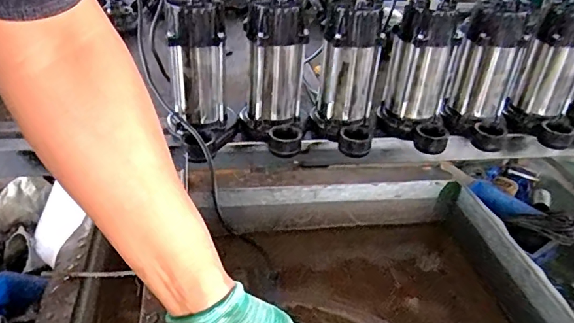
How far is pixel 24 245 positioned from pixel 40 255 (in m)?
0.082

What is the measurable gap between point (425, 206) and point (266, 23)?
15.77 inches

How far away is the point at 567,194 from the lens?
191.3 cm

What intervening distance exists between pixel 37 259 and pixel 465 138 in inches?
47.82

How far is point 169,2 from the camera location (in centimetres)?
68.7

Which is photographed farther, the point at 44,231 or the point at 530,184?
the point at 530,184

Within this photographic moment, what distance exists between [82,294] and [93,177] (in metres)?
0.220

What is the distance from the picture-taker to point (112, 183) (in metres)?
0.361

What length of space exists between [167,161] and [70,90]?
0.307 feet

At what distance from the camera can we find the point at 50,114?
13.65 inches

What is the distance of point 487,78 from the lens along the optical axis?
0.818 meters

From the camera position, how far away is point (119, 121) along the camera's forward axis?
365 millimetres

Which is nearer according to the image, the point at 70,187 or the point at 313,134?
the point at 70,187

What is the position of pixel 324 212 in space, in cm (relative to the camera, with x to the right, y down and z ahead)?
(6.0, 8.3, 74.1)

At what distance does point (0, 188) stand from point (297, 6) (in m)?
1.425

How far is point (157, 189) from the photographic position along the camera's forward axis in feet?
1.223

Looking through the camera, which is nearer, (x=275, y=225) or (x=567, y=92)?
(x=275, y=225)

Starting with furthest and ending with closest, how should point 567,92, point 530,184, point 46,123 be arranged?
point 530,184 → point 567,92 → point 46,123

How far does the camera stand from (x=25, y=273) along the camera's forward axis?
1.350 m

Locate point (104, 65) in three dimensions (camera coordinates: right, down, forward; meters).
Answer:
(-0.142, -0.074, 0.362)

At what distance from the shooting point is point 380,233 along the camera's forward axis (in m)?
0.783

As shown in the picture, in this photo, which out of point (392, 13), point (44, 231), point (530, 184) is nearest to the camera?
point (392, 13)

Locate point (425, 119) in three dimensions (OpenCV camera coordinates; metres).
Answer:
(0.250, -0.076, 0.834)
